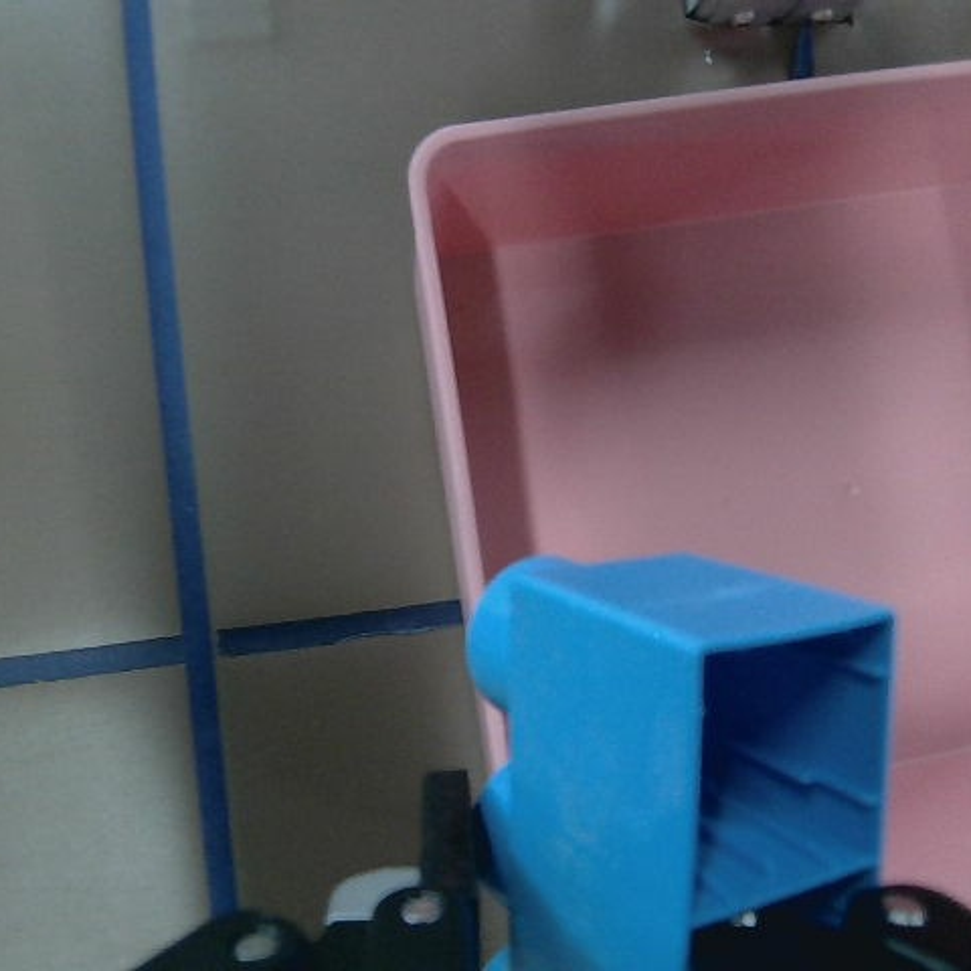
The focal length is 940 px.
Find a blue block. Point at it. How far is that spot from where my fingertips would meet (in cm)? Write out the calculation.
Where the fingertips would meet: at (521, 825), depth ≈ 16.0 cm
Blue block: at (696, 702), depth ≈ 10.6 cm
Forward = object depth − fingertip depth = 10.6 − 16.0 = -5.4 cm
Right of the fingertips ≈ 1.6 cm
Down from the fingertips ≈ -3.3 cm
Distance = √(forward² + right² + down²) = √((-5.4)² + 1.6² + (-3.3)²) = 6.5 cm
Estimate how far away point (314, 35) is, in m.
0.346
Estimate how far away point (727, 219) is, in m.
0.359
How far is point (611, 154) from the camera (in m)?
0.277
